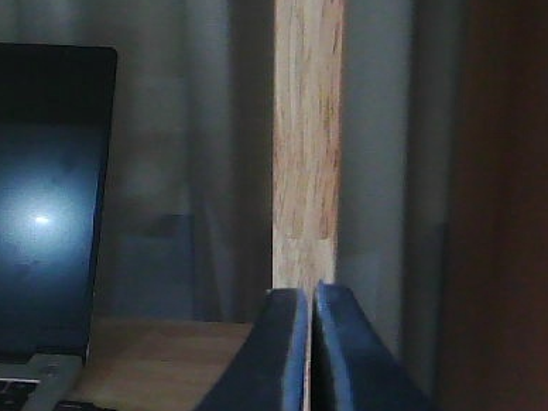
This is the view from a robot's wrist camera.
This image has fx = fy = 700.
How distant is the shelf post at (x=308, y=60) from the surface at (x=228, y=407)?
My estimate is 5.8 inches.
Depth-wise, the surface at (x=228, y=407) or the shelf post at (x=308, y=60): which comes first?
The nearer one is the surface at (x=228, y=407).
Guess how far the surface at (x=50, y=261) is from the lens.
I'd say 19.6 inches.
